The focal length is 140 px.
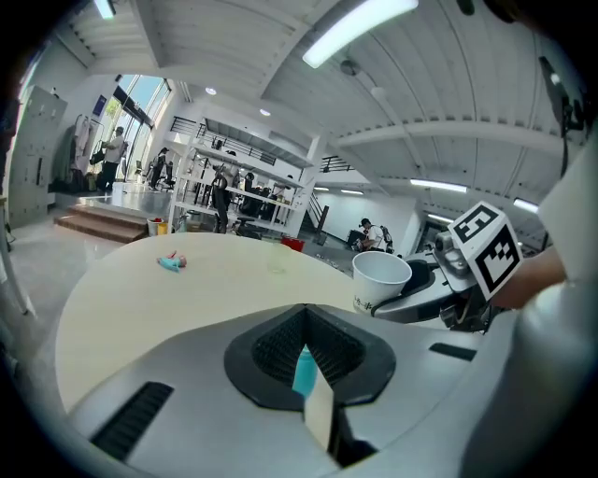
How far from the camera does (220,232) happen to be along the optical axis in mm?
1392

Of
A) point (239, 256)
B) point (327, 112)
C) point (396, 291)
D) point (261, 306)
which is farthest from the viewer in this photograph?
point (327, 112)

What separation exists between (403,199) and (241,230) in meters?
5.137

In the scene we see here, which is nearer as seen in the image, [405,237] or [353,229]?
[405,237]

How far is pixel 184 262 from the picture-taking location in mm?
342

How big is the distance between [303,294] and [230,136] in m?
2.651

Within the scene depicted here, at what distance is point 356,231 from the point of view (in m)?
5.365

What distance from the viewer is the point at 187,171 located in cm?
142.2

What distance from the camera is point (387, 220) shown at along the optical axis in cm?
461.1

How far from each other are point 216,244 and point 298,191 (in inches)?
88.77

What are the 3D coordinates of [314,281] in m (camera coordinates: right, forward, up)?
(0.053, 0.576, -0.185)

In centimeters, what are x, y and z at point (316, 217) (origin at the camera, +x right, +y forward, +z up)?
(62.0, 599.8, 84.9)

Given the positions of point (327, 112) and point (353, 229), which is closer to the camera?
point (327, 112)

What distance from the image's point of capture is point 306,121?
2361mm

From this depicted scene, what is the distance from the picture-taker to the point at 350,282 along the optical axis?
68.6 centimetres

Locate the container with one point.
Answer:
(304, 369)

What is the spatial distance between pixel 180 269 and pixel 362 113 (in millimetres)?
2937

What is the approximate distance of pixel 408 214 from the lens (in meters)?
4.057
